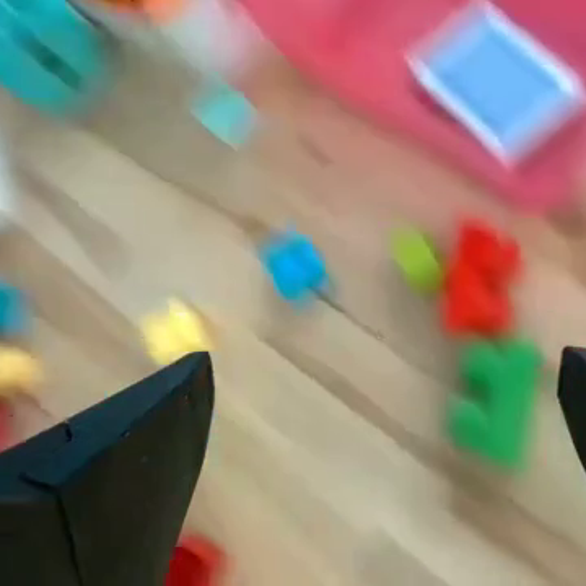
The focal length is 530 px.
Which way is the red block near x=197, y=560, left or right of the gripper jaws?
left
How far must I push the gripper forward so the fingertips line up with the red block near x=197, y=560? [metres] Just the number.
0.129
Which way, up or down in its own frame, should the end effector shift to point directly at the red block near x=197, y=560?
down
